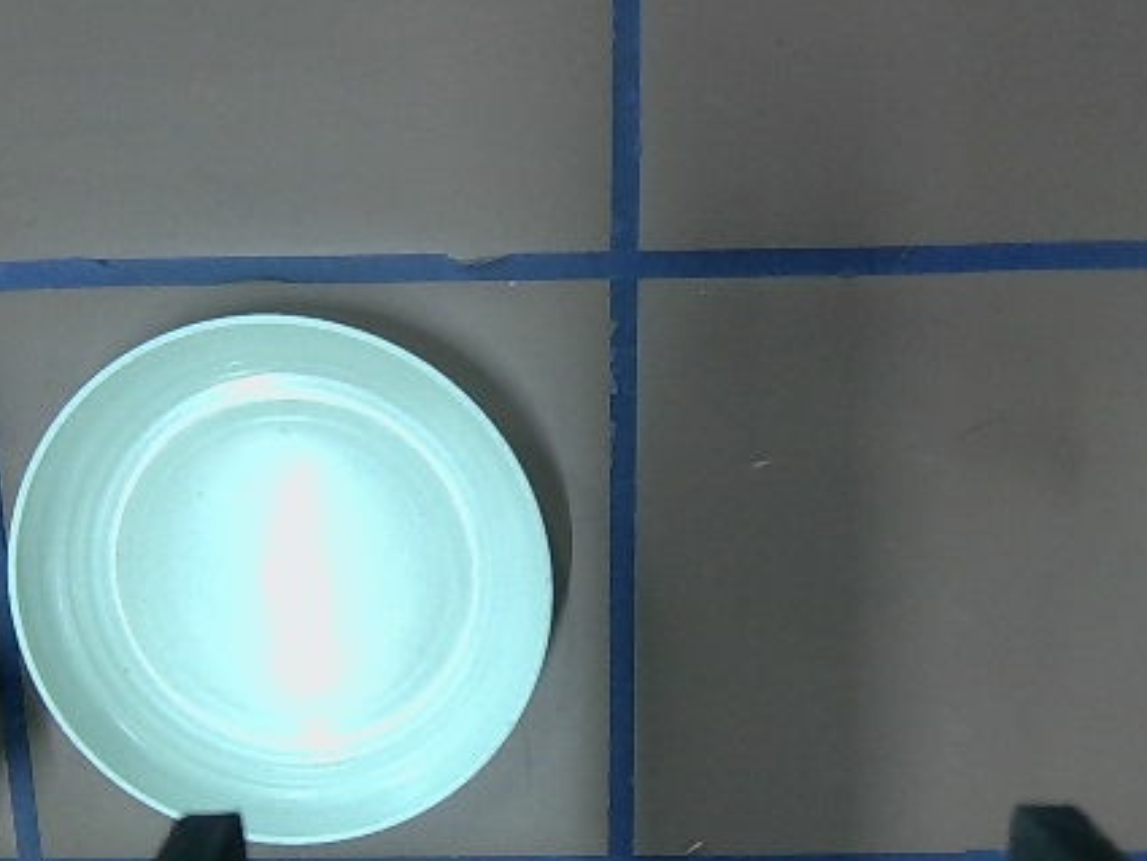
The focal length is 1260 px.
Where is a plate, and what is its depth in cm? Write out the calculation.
Pixel: (282, 576)
Edge pixels: (17, 503), (544, 651)
Apparent size = sqrt((544 - 17)**2 + (651 - 503)**2) = 547 px
Physical size ~ 19.7 cm
Depth = focal length * physical size / apparent size = 1260 * 19.7 / 547 = 45.4 cm
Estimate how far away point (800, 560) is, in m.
0.476
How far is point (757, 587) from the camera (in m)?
0.479
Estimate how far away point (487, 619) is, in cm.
46.9
